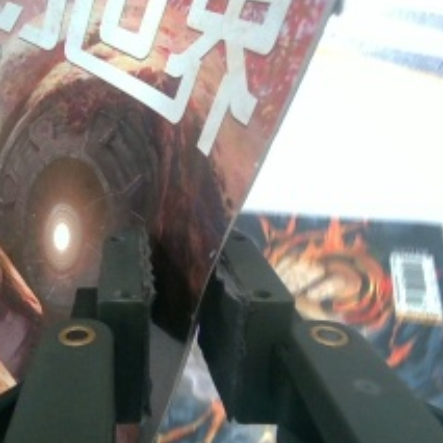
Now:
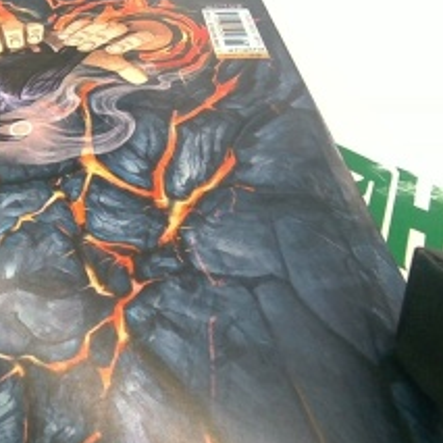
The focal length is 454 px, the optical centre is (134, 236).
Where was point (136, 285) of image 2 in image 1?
out of view
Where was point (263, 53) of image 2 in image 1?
[437, 319]
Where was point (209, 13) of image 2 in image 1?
[395, 262]
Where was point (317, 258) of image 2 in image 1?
out of view
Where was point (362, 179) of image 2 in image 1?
out of view
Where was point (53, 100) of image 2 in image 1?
hidden
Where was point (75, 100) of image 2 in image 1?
hidden
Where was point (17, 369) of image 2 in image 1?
out of view
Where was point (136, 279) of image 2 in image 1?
out of view
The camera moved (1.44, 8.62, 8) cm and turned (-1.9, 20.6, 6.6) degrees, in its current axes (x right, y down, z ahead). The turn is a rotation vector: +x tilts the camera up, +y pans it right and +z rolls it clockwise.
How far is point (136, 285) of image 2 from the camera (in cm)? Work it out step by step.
Same point in image 1: out of view, so can't triangulate
Depth by eye ≈ 10.4 cm
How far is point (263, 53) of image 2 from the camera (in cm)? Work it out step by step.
Same point in image 1: (437, 319)
Lens distortion: small
Corrected for the turn = (437, 319) rotated by (1.9, -20.6, -6.6) degrees = (245, 271)
Disparity in y = 271 − 53 = 218 px
Pixels from centre = 271 − 236 = 35 px
Depth = (focal length × move down − pixels from centre × move ahead) ÷ disparity = (454 × 8.62 − 35 × 8) ÷ 218 = (3913.48 − 280) ÷ 218 = 3633.48 ÷ 218 = 16.7 cm
